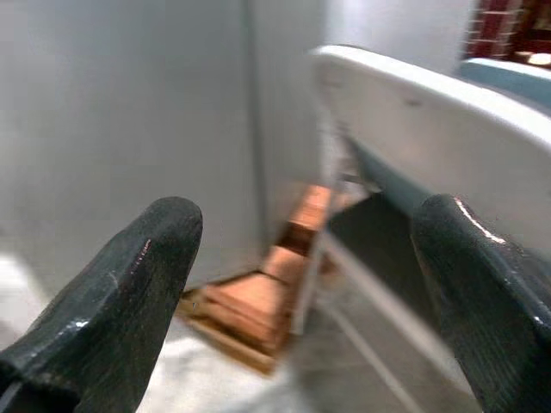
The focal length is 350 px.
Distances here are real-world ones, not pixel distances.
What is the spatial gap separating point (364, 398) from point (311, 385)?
126 millimetres

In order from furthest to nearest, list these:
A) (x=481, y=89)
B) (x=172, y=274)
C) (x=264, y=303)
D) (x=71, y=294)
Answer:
(x=264, y=303), (x=481, y=89), (x=172, y=274), (x=71, y=294)

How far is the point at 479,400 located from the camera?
71mm

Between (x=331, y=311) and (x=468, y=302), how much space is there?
0.953 m

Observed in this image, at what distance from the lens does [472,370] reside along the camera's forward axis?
73mm

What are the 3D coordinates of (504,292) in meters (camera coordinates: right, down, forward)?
(0.042, 0.016, 0.063)

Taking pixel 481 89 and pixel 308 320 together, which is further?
pixel 308 320

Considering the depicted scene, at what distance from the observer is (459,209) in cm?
8.6

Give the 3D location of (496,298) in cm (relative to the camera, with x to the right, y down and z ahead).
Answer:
(4.2, 1.8, 6.5)

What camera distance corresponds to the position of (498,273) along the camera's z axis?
0.213 ft

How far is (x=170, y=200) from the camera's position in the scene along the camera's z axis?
9.4 centimetres

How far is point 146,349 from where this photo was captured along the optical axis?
70 mm

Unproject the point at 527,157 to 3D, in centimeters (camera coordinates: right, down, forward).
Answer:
(19.8, -3.6, 26.9)

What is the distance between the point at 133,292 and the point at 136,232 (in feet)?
0.048

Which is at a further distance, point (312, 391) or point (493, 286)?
point (312, 391)

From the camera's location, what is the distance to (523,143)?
26.5cm

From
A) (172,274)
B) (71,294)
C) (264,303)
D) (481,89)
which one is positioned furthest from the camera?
(264,303)

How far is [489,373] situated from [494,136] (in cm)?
27.1

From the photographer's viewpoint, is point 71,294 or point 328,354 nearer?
point 71,294

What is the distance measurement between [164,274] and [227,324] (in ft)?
2.875

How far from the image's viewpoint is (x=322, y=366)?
0.868 m

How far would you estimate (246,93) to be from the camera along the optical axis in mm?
550
